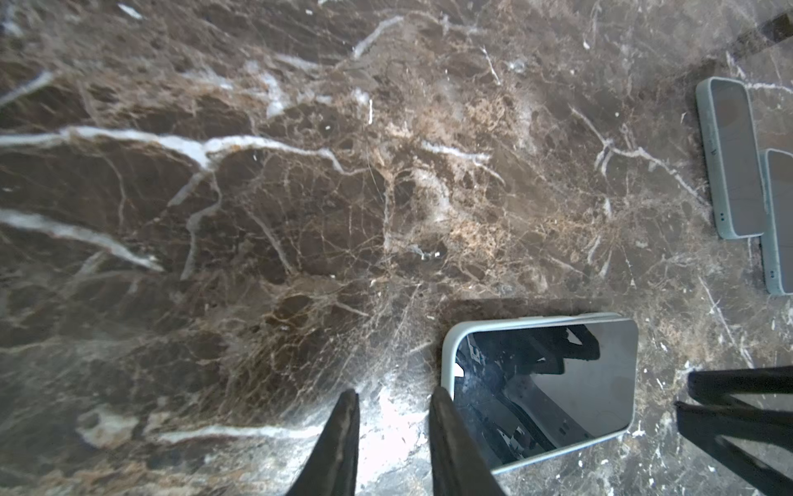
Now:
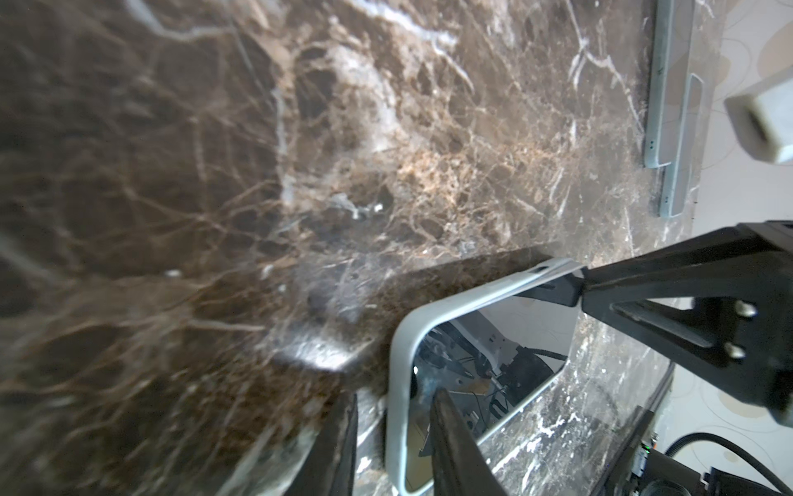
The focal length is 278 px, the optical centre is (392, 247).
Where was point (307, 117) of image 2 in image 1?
[399, 204]
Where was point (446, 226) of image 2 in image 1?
[487, 271]
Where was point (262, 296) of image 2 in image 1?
[369, 296]
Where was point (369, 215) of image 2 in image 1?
[431, 258]
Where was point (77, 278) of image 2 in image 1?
[299, 272]
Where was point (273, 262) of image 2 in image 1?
[376, 278]
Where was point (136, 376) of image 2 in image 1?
[311, 324]
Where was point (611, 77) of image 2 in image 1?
[647, 163]
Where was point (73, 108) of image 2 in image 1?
[311, 204]
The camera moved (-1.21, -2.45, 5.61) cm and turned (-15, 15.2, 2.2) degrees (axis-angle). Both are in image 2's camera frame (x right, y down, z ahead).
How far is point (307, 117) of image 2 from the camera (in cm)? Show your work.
Same point in image 1: (399, 204)
Lens distortion: small, but non-square pixels can throw off triangulation
Depth by eye ≈ 7.8 cm
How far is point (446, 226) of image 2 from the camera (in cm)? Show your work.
Same point in image 1: (487, 271)
Lens distortion: small
Corrected for the turn = (487, 271) rotated by (15, -15.2, -2.2) degrees = (410, 196)
Shift in x = 410 - 446 = -36 px
Pixels from centre = 410 - 392 = 18 px
Depth = (focal length * move right - pixels from centre * move ahead) / shift = (278 * (-1.21) - 18 * 5.61) / (-36) = (-336.38 - 100.98) / (-36) = -437.36 / (-36) = 12.1 cm
